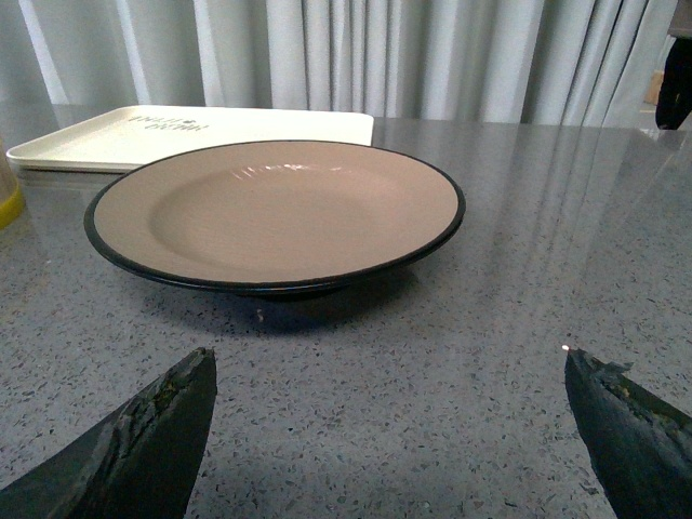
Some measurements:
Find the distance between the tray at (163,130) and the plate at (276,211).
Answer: Approx. 37.1 cm.
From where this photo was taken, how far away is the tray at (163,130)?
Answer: Approx. 59.3 cm.
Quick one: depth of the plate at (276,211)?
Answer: Approx. 31.8 cm.
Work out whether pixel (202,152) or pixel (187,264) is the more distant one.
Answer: Pixel (202,152).
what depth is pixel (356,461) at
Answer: Approx. 16.3 cm.
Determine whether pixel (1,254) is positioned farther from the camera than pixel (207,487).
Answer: Yes.
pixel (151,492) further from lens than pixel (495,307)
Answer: No.
